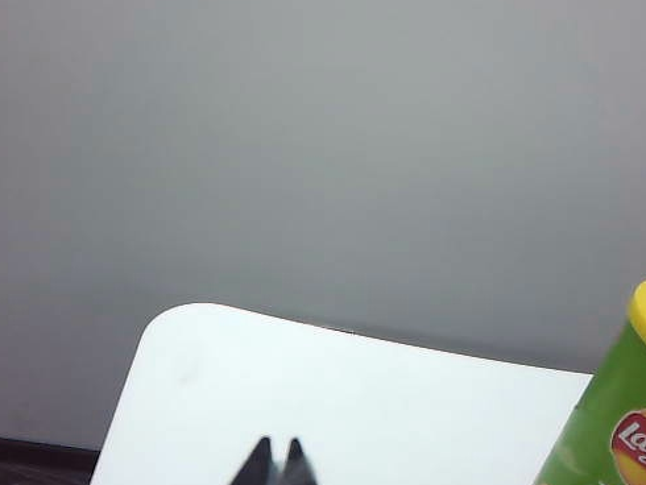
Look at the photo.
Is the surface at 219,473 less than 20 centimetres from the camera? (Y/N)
N
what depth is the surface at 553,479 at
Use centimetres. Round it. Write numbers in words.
twenty-seven centimetres
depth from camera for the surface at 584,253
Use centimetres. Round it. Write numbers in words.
eighty-seven centimetres
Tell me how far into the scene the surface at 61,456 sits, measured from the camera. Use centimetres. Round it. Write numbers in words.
one hundred eleven centimetres
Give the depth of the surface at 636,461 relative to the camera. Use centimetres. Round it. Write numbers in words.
twenty-three centimetres
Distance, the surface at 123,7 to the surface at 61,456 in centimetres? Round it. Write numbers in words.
eighty-two centimetres
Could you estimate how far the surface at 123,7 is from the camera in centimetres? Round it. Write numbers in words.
sixty-nine centimetres
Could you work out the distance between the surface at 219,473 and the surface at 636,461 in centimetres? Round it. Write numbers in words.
twenty-four centimetres
